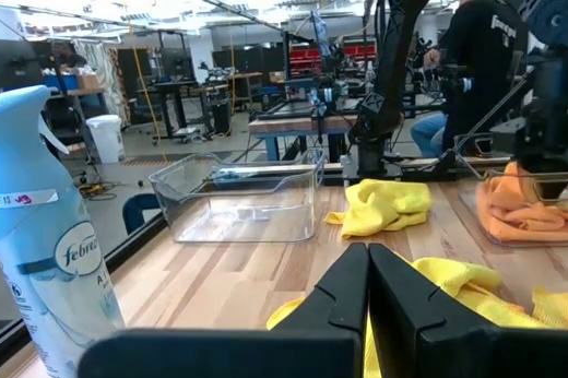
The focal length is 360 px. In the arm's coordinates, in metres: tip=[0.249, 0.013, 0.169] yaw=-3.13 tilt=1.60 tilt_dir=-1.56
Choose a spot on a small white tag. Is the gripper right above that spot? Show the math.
Small white tag: pixel (25, 200)
Going straight down, the gripper lands: below the image
Gap right in the image ≈ -0.217 m
Gap up in the image ≈ 0.120 m
Image right, in the arm's axes = (cos(yaw), sin(yaw)) = (cos(-3.13), sin(-3.13)) = (-1.000, -0.012)
Image up, in the arm's axes = (-sin(yaw), cos(yaw)) = (0.012, -1.000)
Move = gap right * image right + gap up * image up = -0.217 * (-1.000, -0.012) + 0.120 * (0.012, -1.000) = (0.218, -0.117) m
Target = tip + move = (0.249, 0.013) + (0.218, -0.117) = (0.467, -0.104) m
Length of the move = sqrt(0.218^2 + (-0.117)^2) = 0.247 m
Lined up (within 0.02 m)? 0.247 >= 0.02, so no
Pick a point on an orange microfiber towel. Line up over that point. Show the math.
Orange microfiber towel: pixel (518, 220)
Going straight down, the gripper lands: below the image
Gap right in the image ≈ 0.226 m
Gap up in the image ≈ 0.356 m
Image right, in the arm's axes = (cos(yaw), sin(yaw)) = (cos(-3.13), sin(-3.13)) = (-1.000, -0.012)
Image up, in the arm's axes = (-sin(yaw), cos(yaw)) = (0.012, -1.000)
Move = gap right * image right + gap up * image up = 0.226 * (-1.000, -0.012) + 0.356 * (0.012, -1.000) = (-0.222, -0.359) m
Target = tip + move = (0.249, 0.013) + (-0.222, -0.359) = (0.027, -0.346) m
Length of the move = sqrt((-0.222)^2 + (-0.359)^2) = 0.422 m
Lined up before the move (within 0.02 m)? 0.422 >= 0.02, so no
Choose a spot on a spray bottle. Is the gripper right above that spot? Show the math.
Spray bottle: pixel (40, 233)
Going straight down, the gripper lands: below the image
Gap right in the image ≈ -0.215 m
Gap up in the image ≈ 0.119 m
Image right, in the arm's axes = (cos(yaw), sin(yaw)) = (cos(-3.13), sin(-3.13)) = (-1.000, -0.012)
Image up, in the arm's axes = (-sin(yaw), cos(yaw)) = (0.012, -1.000)
Move = gap right * image right + gap up * image up = -0.215 * (-1.000, -0.012) + 0.119 * (0.012, -1.000) = (0.216, -0.116) m
Target = tip + move = (0.249, 0.013) + (0.216, -0.116) = (0.465, -0.103) m
Length of the move = sqrt(0.216^2 + (-0.116)^2) = 0.245 m
Lined up (within 0.02 m)? 0.245 >= 0.02, so no
